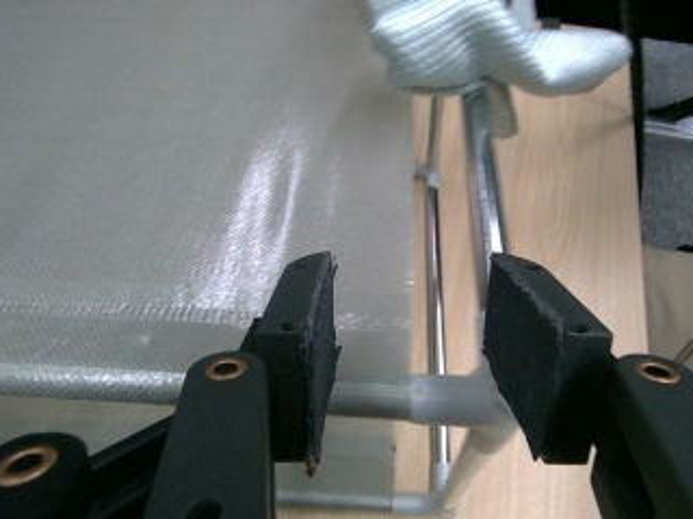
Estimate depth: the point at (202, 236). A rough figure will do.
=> 180 millimetres
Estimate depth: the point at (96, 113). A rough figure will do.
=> 220 millimetres
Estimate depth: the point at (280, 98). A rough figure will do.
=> 223 millimetres
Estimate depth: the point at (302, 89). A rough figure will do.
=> 226 millimetres
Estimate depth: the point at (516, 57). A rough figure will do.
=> 154 millimetres
